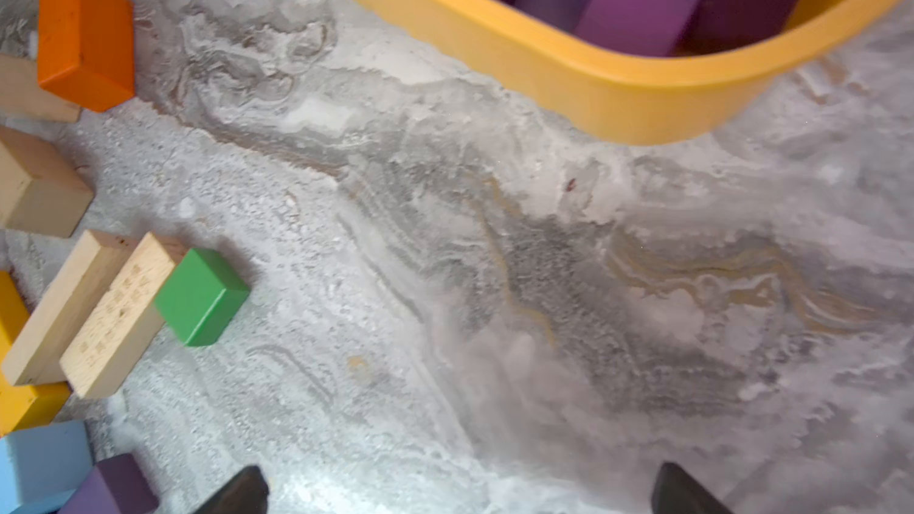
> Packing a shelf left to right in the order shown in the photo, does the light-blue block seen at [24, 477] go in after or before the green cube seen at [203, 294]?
Before.
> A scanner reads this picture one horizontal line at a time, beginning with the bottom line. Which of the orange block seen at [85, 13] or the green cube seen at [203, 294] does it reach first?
The green cube.
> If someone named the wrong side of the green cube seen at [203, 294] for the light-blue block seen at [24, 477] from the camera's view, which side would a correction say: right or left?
Left.
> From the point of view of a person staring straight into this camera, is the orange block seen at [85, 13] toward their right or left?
Right.
